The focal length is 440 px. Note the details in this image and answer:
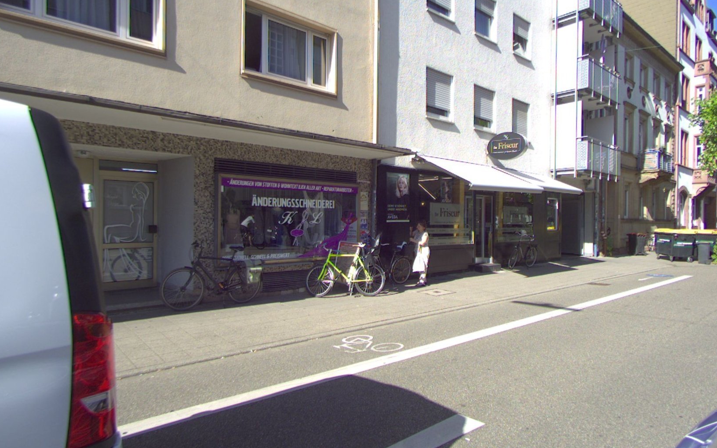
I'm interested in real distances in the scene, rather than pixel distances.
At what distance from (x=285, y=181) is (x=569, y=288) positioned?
7.33 m

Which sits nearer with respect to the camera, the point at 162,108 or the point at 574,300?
the point at 162,108

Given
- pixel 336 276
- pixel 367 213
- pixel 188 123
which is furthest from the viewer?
pixel 367 213

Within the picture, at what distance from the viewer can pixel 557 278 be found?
12491 mm

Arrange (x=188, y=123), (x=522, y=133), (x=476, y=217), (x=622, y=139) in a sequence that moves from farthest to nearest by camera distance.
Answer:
(x=622, y=139) → (x=522, y=133) → (x=476, y=217) → (x=188, y=123)

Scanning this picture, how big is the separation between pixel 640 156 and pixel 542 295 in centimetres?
1768

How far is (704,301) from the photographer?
885 centimetres

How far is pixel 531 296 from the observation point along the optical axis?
9.47 m

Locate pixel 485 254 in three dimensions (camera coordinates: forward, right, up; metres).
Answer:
(14.29, 4.10, -0.95)

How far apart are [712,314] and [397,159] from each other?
22.4ft

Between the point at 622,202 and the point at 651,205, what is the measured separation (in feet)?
14.6

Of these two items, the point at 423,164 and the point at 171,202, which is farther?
the point at 423,164

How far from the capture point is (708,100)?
20773 millimetres

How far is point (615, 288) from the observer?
34.6 feet

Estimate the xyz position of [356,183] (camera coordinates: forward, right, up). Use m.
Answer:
(9.94, -0.06, 0.89)

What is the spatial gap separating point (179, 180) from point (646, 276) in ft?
43.4

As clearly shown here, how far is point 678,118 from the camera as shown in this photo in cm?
2759

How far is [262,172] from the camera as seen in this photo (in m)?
8.48

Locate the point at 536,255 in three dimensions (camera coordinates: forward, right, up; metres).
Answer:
(14.83, 5.97, -1.01)

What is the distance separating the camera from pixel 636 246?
69.8 feet

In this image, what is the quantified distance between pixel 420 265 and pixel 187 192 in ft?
18.0

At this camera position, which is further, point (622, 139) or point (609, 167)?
point (622, 139)

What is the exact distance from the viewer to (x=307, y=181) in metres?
9.05
